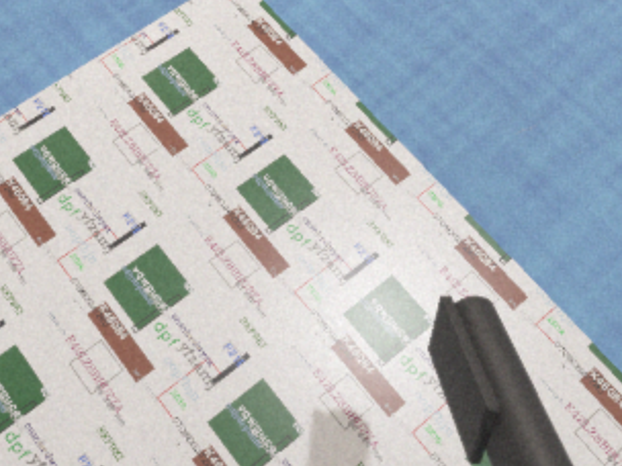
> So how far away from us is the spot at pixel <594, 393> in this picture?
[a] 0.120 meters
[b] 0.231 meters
[b] 0.231 meters
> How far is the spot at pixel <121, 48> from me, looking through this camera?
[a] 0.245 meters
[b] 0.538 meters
[a] 0.245 meters
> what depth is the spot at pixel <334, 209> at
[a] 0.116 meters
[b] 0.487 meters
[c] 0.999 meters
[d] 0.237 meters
[d] 0.237 meters
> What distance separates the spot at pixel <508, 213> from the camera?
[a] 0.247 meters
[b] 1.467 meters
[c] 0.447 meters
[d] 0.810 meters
[a] 0.247 meters
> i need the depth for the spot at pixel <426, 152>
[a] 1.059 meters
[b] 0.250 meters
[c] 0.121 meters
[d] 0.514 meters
[b] 0.250 meters
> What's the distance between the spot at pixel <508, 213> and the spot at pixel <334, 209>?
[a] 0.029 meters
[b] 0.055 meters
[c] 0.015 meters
[b] 0.055 meters
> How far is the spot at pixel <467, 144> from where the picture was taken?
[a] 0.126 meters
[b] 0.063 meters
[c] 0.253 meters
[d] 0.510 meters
[c] 0.253 meters
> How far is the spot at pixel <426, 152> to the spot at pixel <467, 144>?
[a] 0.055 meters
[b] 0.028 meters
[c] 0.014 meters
[c] 0.014 meters
